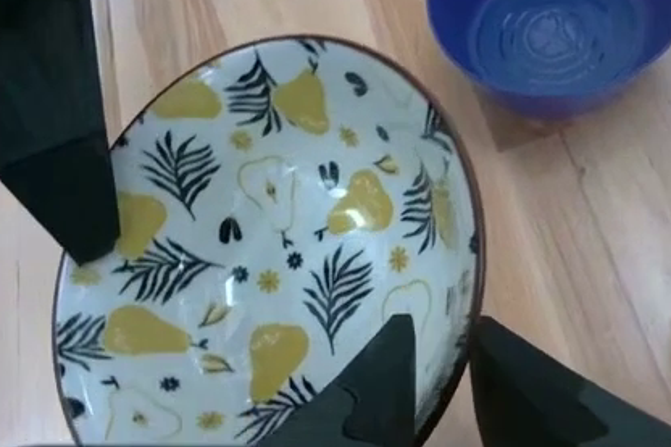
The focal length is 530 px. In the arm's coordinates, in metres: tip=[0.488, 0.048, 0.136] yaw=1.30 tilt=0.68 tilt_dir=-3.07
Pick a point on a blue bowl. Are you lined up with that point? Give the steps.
Blue bowl: pixel (555, 20)
Where the gripper would land if lowered straight down: (497, 364)
Gap right in the image ≈ 0.040 m
Gap up in the image ≈ 0.173 m
Image right, in the arm's axes = (cos(yaw), sin(yaw)) = (cos(1.30), sin(1.30)) = (0.267, 0.964)
Image up, in the arm's axes = (-sin(yaw), cos(yaw)) = (-0.964, 0.267)
Move = gap right · image right + gap up · image up = 0.040 · (0.267, 0.964) + 0.173 · (-0.964, 0.267) = (-0.156, 0.085) m
Goal = tip + move = (0.488, 0.048) + (-0.156, 0.085) = (0.332, 0.133) m
Length of the move = √((-0.156)² + 0.085²) = 0.178 m
Lined up (within 0.02 m)? 0.178 ≥ 0.02, so no
